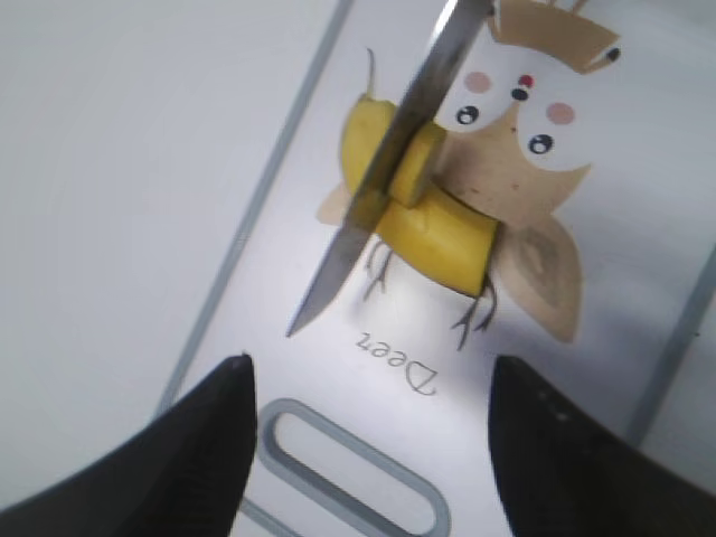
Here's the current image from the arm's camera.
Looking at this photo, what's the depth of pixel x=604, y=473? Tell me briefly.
The z-distance from the camera to pixel x=604, y=473 is 7.5 centimetres.
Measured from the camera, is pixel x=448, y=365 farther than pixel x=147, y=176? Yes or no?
no
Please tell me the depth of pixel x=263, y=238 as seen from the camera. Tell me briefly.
Seen from the camera, pixel x=263, y=238 lies at a depth of 29.5 centimetres.
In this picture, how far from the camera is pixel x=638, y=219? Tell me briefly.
In this image, the depth of pixel x=638, y=219 is roughly 25.0 centimetres.
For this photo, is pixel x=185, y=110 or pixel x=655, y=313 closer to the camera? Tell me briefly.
Between pixel x=185, y=110 and pixel x=655, y=313, the one closer to the camera is pixel x=655, y=313.
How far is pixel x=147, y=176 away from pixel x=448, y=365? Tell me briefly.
The real-world distance between pixel x=147, y=176 and pixel x=448, y=365 is approximately 20.0 centimetres.
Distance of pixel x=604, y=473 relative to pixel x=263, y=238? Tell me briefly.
Pixel x=263, y=238 and pixel x=604, y=473 sit about 23.8 centimetres from each other.
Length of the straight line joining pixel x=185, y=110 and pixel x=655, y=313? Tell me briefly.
The actual distance between pixel x=185, y=110 and pixel x=655, y=313 is close to 26.4 centimetres.
